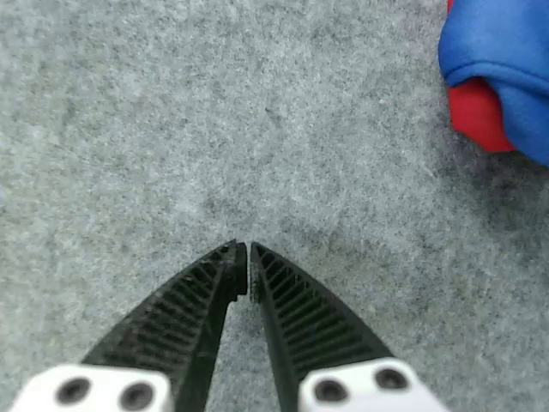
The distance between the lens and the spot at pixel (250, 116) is 14.4 cm.
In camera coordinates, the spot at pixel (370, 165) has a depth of 14.6 cm.
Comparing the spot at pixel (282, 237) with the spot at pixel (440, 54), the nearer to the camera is the spot at pixel (440, 54).
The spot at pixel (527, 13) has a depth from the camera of 10.3 cm.
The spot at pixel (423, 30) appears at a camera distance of 15.2 cm.
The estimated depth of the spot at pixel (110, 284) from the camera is 13.5 cm.
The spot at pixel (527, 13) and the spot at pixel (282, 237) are 9.7 cm apart.
